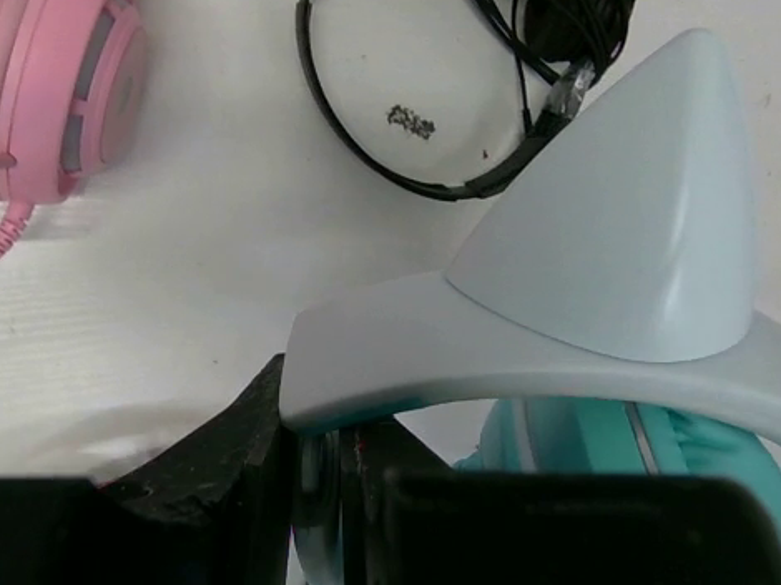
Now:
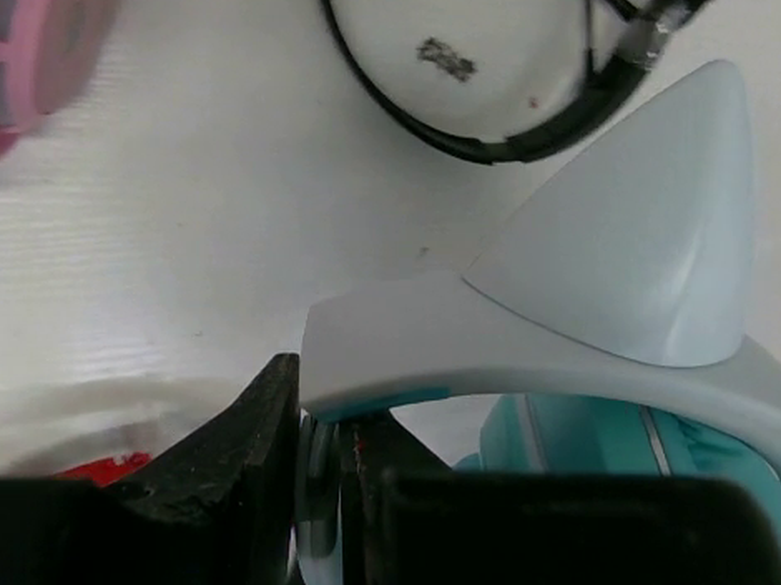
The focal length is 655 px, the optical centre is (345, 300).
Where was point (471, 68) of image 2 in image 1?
[431, 128]
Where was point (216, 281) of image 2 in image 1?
[229, 313]
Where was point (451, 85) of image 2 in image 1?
[416, 142]
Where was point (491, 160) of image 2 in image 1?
[454, 198]
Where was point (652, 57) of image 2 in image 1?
[573, 107]
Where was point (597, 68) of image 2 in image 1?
[532, 122]
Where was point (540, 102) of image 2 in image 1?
[490, 153]
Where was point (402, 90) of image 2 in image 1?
[377, 147]
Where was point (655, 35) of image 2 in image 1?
[574, 91]
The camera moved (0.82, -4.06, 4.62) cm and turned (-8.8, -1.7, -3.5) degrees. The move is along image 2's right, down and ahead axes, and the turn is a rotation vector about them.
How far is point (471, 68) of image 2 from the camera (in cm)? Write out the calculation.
Match in image 1: (431, 128)
Lens distortion: small
Without the rotation = (431, 128) rotated by (8.8, 1.7, 3.5) degrees = (470, 21)
Parallax in y = 21 - 68 = -47 px
Pixels from centre = 21 - 300 = -279 px
Depth = (focal length * move down - pixels from centre * move ahead) / parallax = (655 * (-4.06) - (-279) * 4.62) / (-47) = (-2659.3 - (-1288.98)) / (-47) = -1370.32 / (-47) = 29.2 cm
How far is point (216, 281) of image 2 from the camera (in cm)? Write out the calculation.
Match in image 1: (229, 313)
Lens distortion: small
Without the rotation = (229, 313) rotated by (8.8, 1.7, 3.5) degrees = (250, 206)
Parallax in y = 206 - 281 = -75 px
Pixels from centre = 206 - 300 = -94 px
Depth = (focal length * move down - pixels from centre * move ahead) / parallax = (655 * (-4.06) - (-94) * 4.62) / (-75) = (-2659.3 - (-434.28)) / (-75) = -2225.02 / (-75) = 29.7 cm
